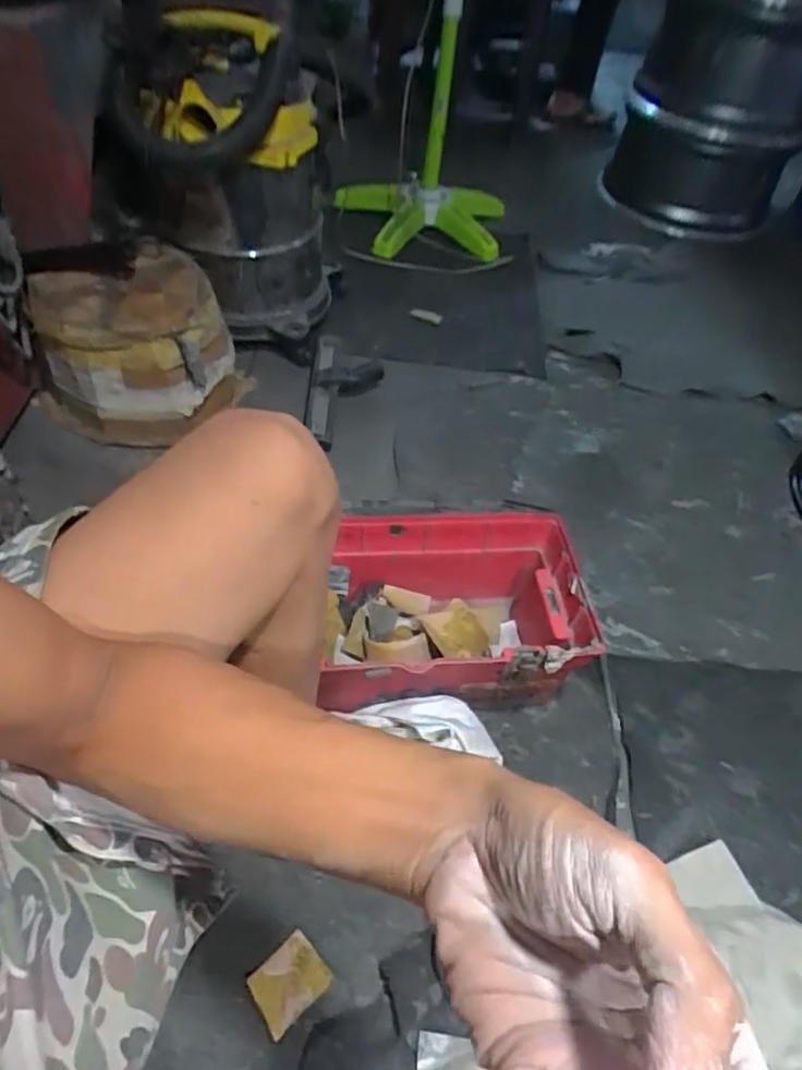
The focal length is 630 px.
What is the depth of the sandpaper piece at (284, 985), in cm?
60.9
